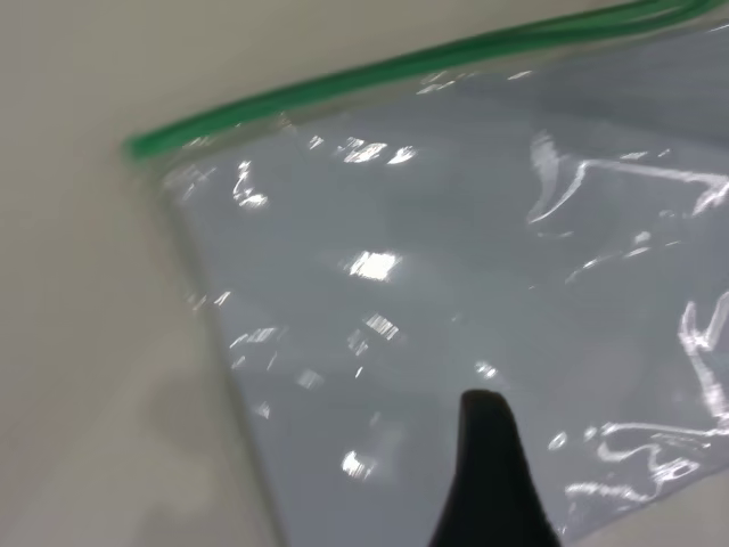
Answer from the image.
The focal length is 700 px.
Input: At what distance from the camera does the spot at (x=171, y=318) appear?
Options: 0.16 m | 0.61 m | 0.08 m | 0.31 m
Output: 0.31 m
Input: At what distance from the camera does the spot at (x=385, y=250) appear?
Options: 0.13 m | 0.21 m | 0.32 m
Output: 0.32 m
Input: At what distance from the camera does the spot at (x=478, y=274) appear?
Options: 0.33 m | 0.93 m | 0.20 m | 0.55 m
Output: 0.33 m
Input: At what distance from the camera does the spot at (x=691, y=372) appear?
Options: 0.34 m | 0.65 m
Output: 0.34 m
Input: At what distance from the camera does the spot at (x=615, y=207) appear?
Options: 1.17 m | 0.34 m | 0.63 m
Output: 0.34 m
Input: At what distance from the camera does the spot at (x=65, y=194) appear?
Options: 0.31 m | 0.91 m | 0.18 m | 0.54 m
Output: 0.31 m
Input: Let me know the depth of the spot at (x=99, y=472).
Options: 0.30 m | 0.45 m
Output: 0.30 m
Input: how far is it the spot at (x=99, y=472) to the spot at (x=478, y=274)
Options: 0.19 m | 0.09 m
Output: 0.19 m
